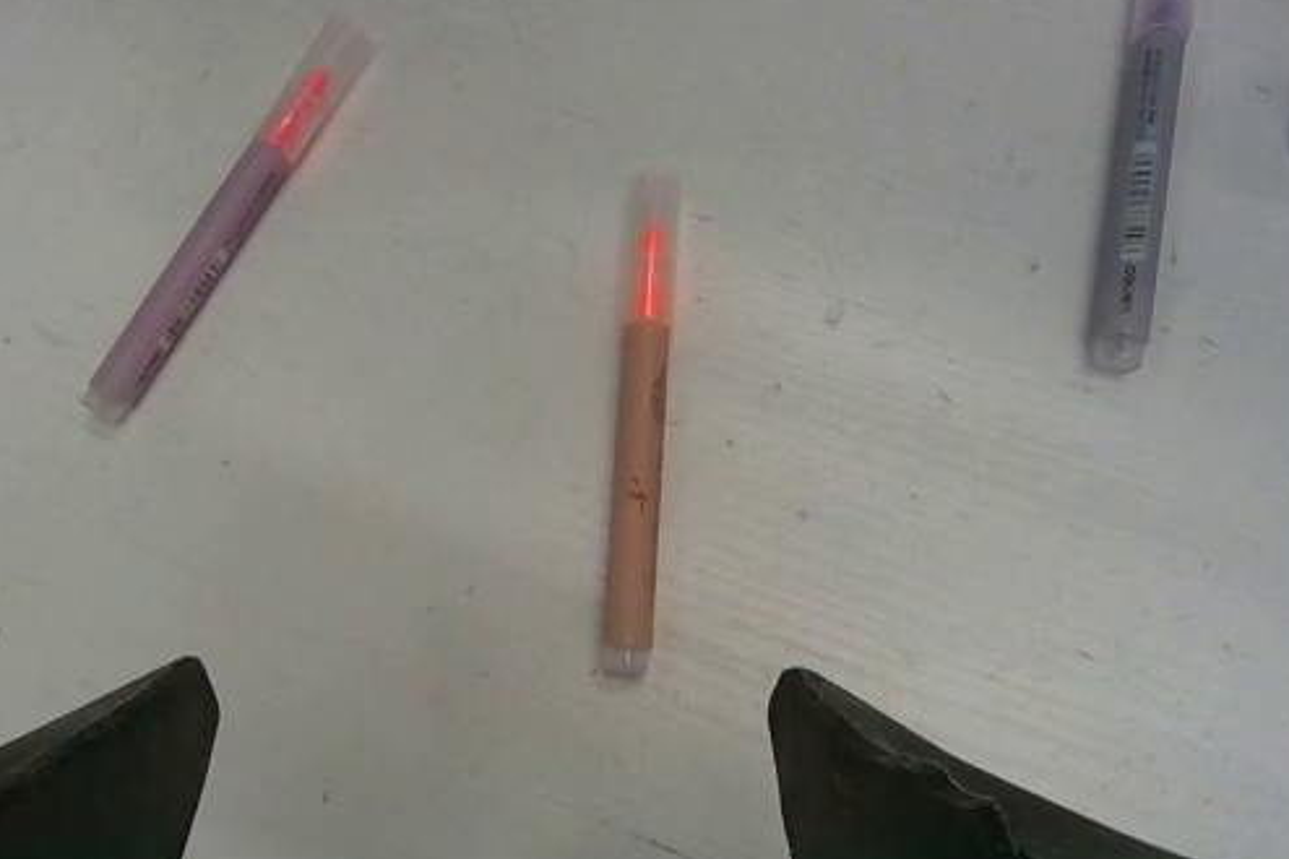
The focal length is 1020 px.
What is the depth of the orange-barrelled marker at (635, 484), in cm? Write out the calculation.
True span ≈ 12.4 cm
Endpoints: (623, 678), (656, 174)
Apparent span = sqrt((656 - 623)^2 + (678 - 174)^2) = 505 px
Distance = focal length * true span / apparent span = 1020 * 12.4 / 505 = 25.0 cm
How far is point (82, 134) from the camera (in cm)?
27.7
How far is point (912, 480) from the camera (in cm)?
23.1
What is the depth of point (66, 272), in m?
0.27
